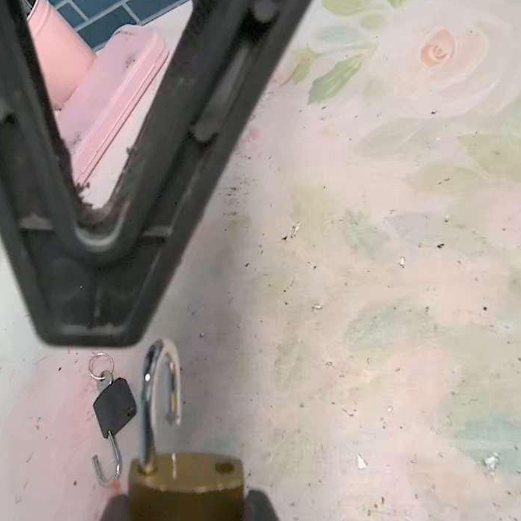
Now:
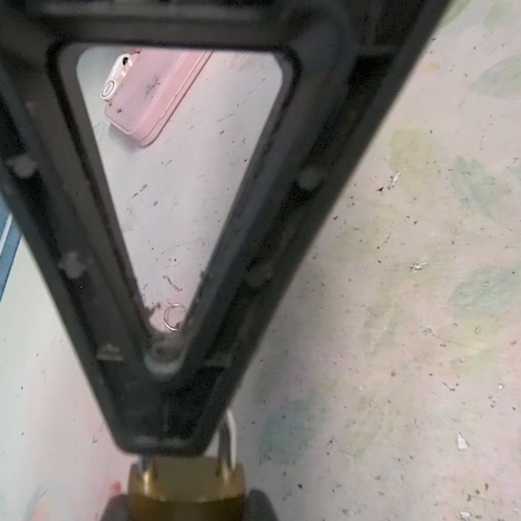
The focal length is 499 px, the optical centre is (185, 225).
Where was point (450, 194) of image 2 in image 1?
[343, 241]
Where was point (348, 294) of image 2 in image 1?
[261, 335]
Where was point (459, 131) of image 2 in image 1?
[348, 187]
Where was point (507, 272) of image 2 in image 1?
[391, 308]
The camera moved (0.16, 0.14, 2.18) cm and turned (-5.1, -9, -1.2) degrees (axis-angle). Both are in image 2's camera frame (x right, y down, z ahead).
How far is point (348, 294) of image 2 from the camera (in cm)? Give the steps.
Match in image 1: (261, 335)
Lens distortion: small, but non-square pixels can throw off triangulation
Depth by eye: about 31.6 cm
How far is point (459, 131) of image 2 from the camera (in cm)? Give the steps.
Match in image 1: (348, 187)
Lens distortion: small, but non-square pixels can throw off triangulation
Depth by eye: about 30.9 cm
